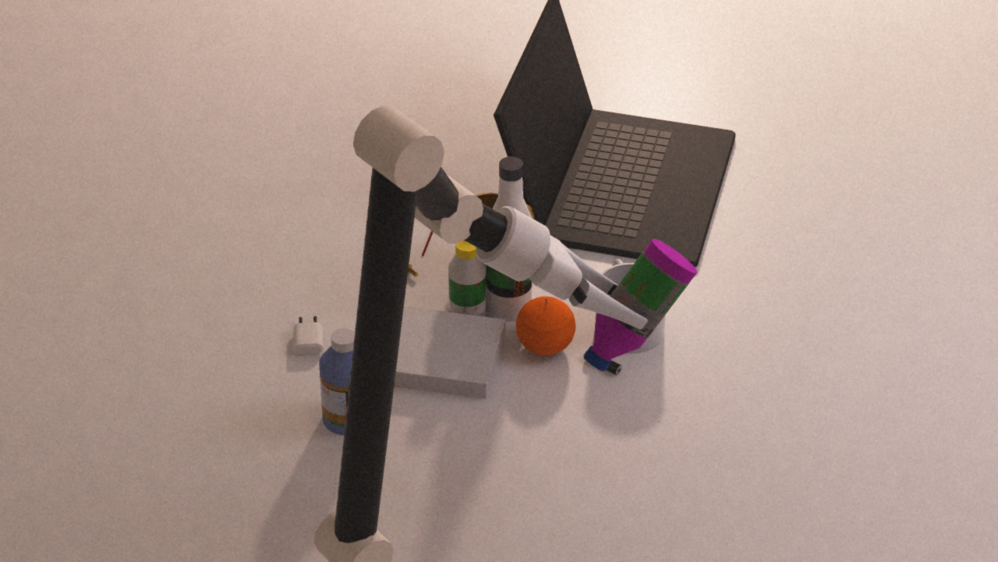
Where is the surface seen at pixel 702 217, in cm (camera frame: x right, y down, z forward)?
(28.3, -8.8, 273.2)

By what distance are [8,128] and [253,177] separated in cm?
39.3

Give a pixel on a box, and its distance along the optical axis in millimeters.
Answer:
[448,352], 2482 millimeters

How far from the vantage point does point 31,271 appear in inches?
104.08

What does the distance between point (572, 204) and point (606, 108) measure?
0.881ft

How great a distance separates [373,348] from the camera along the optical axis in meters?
1.920

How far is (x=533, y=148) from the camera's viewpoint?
8.840ft

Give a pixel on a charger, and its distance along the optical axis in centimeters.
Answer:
[308,337], 251.4 centimeters

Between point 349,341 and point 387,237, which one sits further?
point 349,341

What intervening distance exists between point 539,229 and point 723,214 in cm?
70.5

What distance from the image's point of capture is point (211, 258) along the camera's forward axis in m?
2.669

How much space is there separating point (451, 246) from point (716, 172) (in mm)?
410

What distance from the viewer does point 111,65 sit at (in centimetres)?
304.4

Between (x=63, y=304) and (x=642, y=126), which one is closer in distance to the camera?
(x=63, y=304)

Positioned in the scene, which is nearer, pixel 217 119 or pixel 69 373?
pixel 69 373

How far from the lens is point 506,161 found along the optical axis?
2.453 metres

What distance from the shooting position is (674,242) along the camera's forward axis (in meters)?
2.687

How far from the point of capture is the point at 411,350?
248.4cm

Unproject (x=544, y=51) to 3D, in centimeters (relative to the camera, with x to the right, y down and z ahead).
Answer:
(6.4, -32.2, 276.6)
